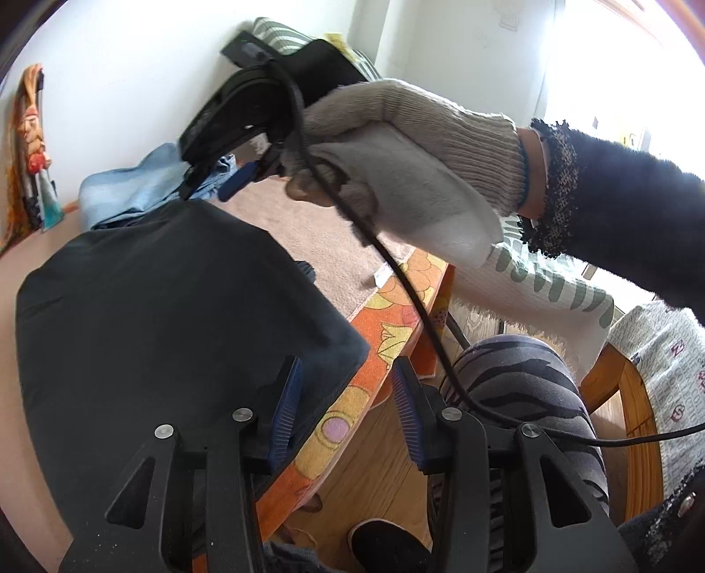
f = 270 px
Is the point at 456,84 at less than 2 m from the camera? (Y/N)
Y.
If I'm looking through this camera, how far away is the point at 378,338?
0.201 m.
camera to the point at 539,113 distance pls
0.820 m.
